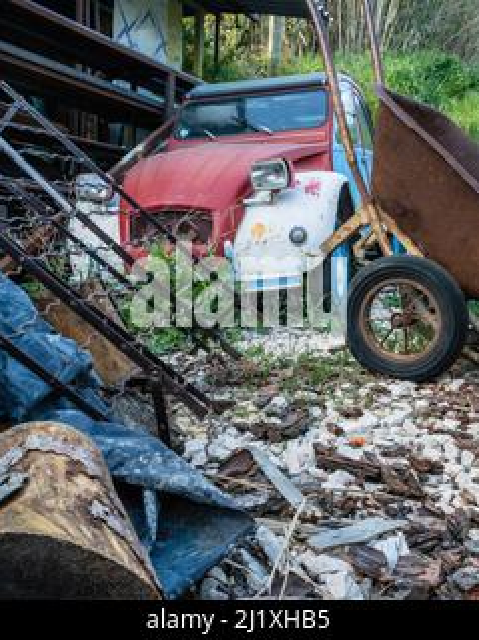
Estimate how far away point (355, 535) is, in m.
1.68
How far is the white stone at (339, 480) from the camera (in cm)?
203.9
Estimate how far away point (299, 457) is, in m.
2.22
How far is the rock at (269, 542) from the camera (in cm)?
162.3
